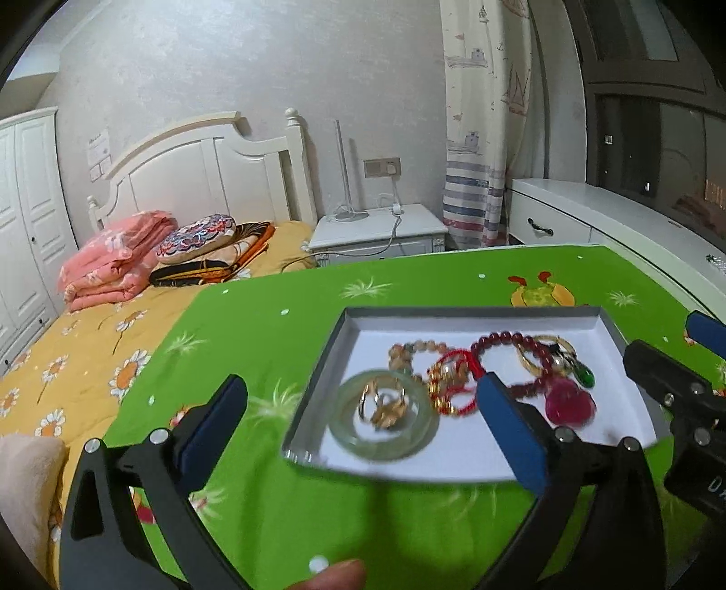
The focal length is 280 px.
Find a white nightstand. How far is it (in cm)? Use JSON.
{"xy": [419, 234], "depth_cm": 100.5}
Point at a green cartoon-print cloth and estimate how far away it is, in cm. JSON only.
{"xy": [276, 515], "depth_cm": 14.3}
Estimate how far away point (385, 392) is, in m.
0.227
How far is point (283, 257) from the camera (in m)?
1.005
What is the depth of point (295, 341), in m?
0.306
